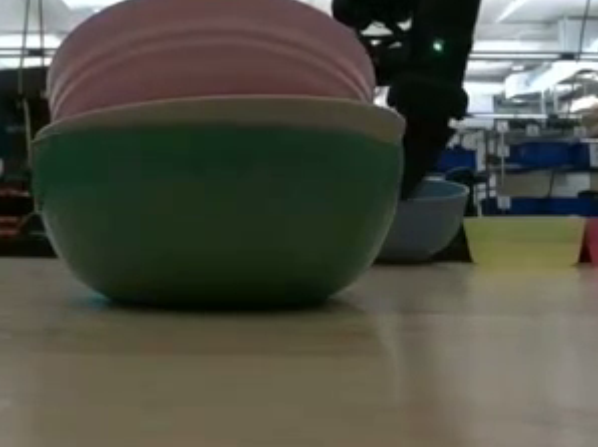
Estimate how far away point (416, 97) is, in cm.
50.1
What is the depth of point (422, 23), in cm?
56.7
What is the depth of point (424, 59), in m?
0.564
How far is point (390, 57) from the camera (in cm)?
57.2
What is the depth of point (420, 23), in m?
0.569
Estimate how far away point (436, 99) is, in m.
0.498
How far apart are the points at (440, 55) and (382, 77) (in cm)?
5.2
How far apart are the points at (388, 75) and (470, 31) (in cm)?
8.0
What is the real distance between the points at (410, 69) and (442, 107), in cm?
8.4
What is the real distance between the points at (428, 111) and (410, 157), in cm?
7.6
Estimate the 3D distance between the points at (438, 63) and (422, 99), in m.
0.076
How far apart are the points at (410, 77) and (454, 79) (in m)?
0.079
